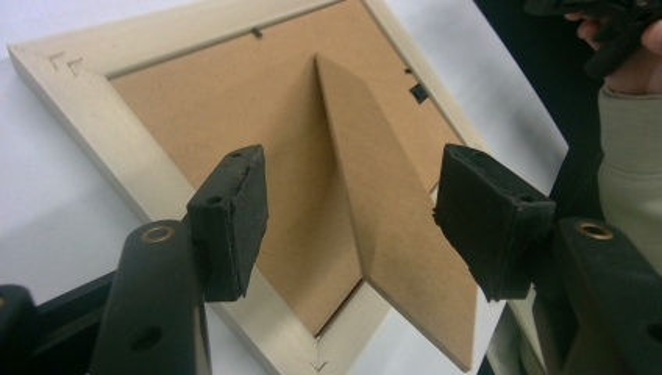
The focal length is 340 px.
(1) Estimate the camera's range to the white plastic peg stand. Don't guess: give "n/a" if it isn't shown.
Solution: n/a
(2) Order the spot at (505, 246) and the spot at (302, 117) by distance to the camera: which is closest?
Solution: The spot at (505, 246)
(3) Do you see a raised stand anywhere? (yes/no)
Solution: Yes
